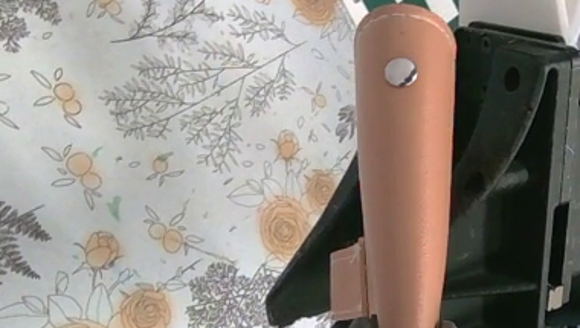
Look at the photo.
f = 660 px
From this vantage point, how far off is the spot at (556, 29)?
207 mm.
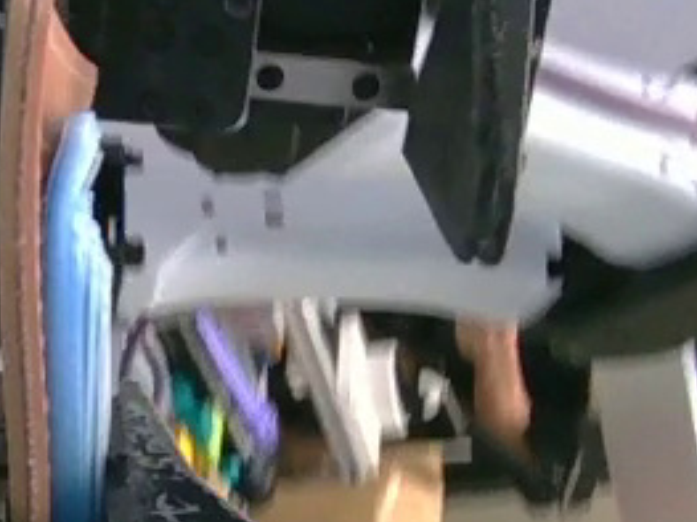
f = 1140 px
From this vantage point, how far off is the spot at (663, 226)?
487 mm.
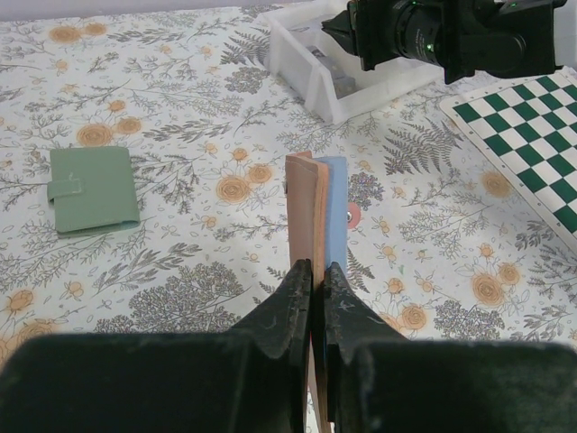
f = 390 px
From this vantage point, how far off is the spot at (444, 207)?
496 mm.
